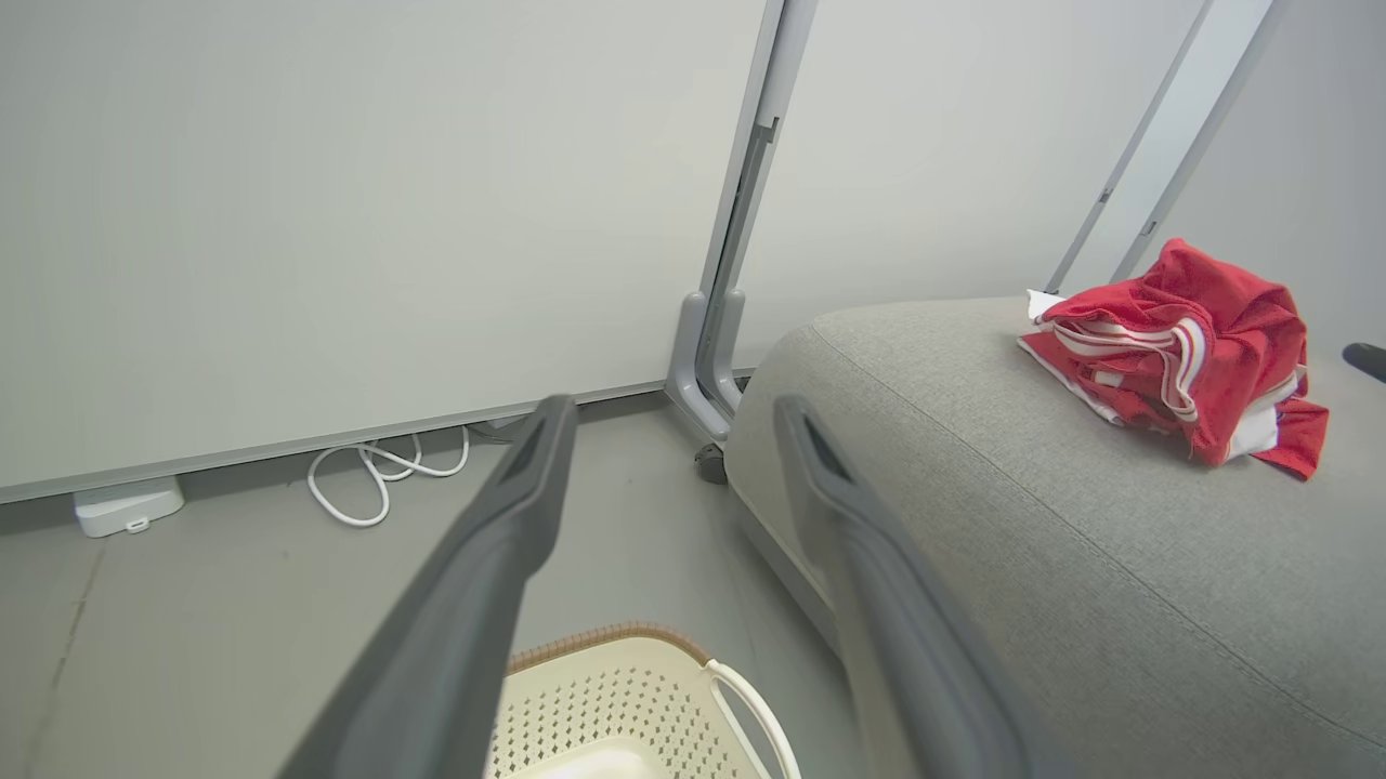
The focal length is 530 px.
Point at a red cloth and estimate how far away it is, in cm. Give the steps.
Location: (1176, 342)
Edges: (1157, 428), (1236, 267)
Size in pixels = sqrt((1236 - 1157)**2 + (428 - 267)**2) = 179 px
Physical size ~ 13.3 cm
Depth = focal length * physical size / size in pixels = 530 * 13.3 / 179 = 39.4 cm
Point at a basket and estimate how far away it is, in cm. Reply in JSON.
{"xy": [613, 710], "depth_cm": 45.2}
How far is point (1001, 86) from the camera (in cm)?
87.5
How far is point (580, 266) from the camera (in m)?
0.685
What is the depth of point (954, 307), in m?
0.627
